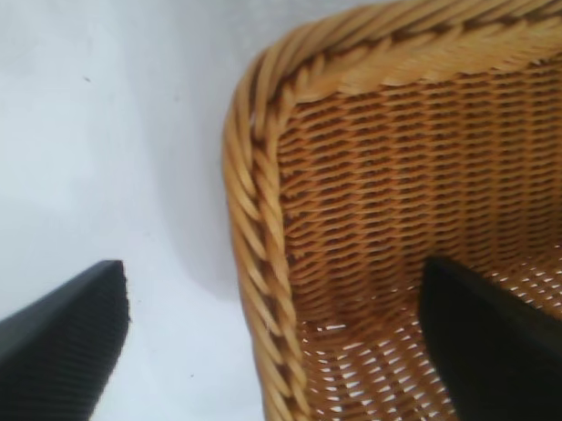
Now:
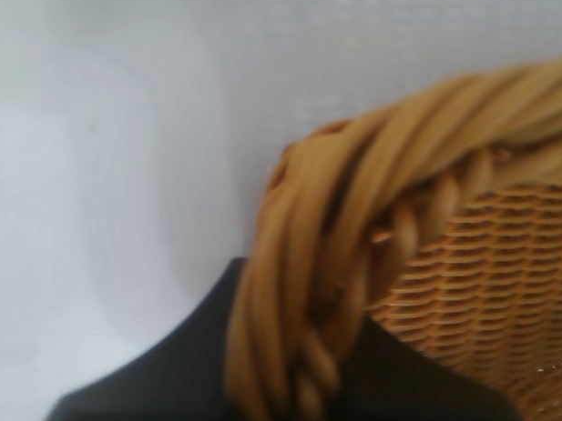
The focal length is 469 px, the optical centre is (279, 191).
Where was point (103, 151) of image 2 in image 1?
[185, 113]
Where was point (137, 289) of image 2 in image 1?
[204, 225]
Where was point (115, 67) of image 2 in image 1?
[197, 49]
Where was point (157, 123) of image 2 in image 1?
[224, 92]
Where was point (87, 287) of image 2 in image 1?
[168, 221]
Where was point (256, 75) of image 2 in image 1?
hidden
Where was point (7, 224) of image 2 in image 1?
[115, 167]
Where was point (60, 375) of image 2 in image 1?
[144, 293]
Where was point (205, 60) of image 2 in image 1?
[260, 45]
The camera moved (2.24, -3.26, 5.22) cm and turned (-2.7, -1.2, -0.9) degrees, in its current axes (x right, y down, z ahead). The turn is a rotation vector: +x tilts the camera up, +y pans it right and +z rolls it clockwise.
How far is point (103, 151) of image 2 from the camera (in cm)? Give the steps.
Match in image 1: (185, 113)
Lens distortion: small
Without the rotation = (185, 113) rotated by (2.7, 1.2, 0.9) degrees = (196, 89)
Shift in x = 196 - 103 = 93 px
Pixels from centre = 196 - 279 = -83 px
Depth = (focal length * move right - pixels from centre * move ahead) / shift = (469 * 2.24 - (-83) * 5.22) / 93 = (1050.56 - (-433.26)) / 93 = 1483.82 / 93 = 16.0 cm
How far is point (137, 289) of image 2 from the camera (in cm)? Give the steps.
Match in image 1: (204, 225)
Lens distortion: small
Without the rotation = (204, 225) rotated by (2.7, 1.2, 0.9) degrees = (214, 202)
Shift in y = 202 - 289 = -87 px
Pixels from centre = 202 - 191 = 11 px
Depth = (focal length * move down - pixels from centre * move ahead) / shift = (469 * (-3.26) - 11 * 5.22) / (-87) = (-1528.94 - 57.42) / (-87) = -1586.36 / (-87) = 18.2 cm
